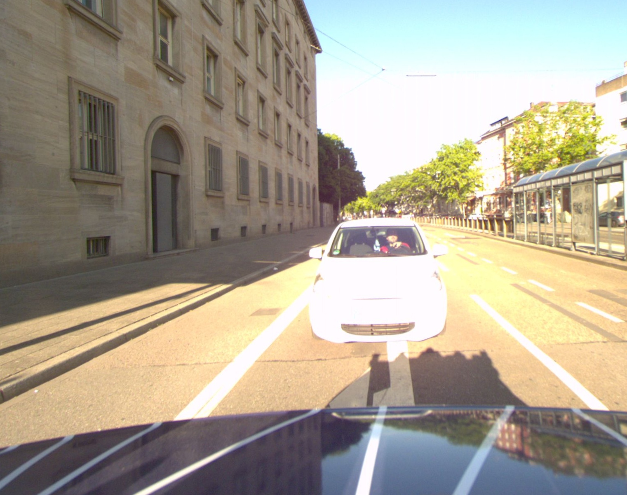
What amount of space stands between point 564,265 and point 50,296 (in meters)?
12.2

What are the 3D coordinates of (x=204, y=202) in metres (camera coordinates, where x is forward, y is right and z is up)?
(16.46, -4.25, 1.91)

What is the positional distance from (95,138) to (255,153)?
11518 mm

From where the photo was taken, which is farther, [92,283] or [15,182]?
[92,283]

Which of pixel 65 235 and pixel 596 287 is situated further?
pixel 65 235

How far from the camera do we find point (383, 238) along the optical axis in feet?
17.6

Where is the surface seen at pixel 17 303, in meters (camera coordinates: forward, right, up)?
(7.96, -5.14, -0.95)

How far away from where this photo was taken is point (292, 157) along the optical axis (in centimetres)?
3024

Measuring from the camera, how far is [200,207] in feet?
53.1

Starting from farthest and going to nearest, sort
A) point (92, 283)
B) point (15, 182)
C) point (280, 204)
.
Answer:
1. point (280, 204)
2. point (92, 283)
3. point (15, 182)

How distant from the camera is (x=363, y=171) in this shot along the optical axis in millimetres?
60443

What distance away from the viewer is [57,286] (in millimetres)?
9560

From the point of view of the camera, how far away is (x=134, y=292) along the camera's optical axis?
347 inches

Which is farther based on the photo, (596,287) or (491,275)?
(491,275)

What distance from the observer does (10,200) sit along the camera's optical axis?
8.70 m

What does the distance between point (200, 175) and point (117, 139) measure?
4728mm

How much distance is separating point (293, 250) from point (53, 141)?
31.8 feet

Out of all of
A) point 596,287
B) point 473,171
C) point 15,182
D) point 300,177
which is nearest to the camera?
point 596,287

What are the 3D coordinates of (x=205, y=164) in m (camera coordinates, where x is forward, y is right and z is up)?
(16.41, -4.27, 3.49)

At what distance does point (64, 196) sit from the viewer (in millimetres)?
9956

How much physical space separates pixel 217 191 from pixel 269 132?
9011 millimetres

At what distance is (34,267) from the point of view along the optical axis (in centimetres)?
927

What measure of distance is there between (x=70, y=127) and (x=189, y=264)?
4.87 meters
